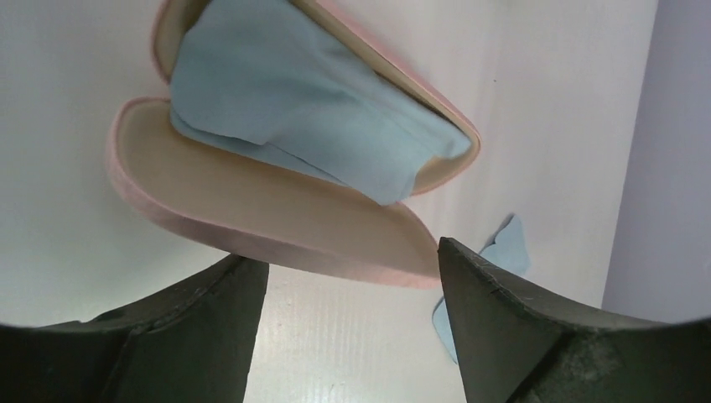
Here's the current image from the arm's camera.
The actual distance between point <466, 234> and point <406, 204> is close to 7.9 centimeters.
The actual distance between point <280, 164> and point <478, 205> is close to 18.2 centimeters.
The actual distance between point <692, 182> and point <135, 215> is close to 69.8 centimeters.
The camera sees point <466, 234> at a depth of 28.4 centimeters.
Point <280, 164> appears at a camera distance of 16.4 centimeters.
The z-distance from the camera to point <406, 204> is 23.3 centimeters.
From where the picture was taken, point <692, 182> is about 52.7 centimeters away.
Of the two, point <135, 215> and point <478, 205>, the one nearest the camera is point <135, 215>.
